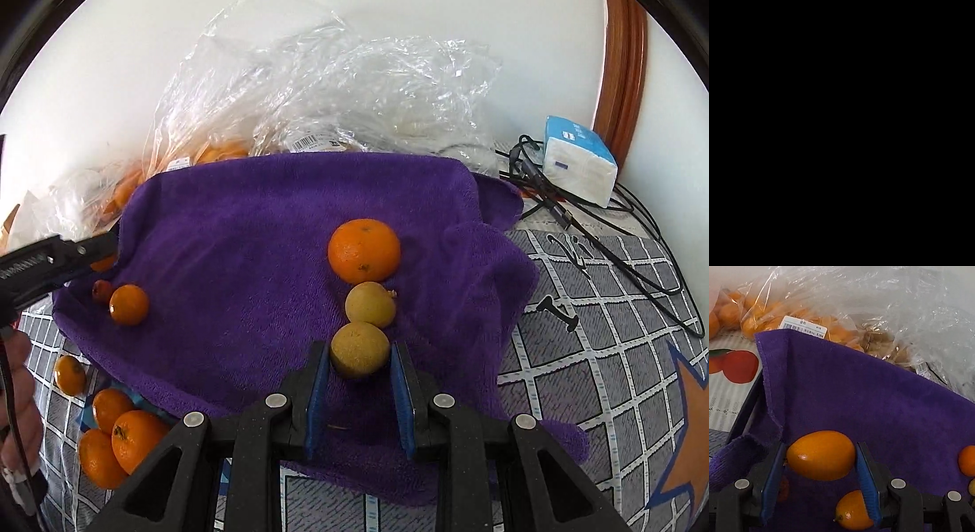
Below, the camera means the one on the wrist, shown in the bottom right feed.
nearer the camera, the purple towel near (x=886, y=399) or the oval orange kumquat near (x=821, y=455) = the oval orange kumquat
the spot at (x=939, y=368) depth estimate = 0.268 m
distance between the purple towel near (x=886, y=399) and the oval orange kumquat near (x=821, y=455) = 0.148 m
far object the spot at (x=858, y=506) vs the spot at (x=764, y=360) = the spot at (x=764, y=360)
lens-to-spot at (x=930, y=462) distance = 0.196 m
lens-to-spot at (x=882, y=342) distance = 0.263 m
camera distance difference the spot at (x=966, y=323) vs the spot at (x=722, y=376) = 0.084 m
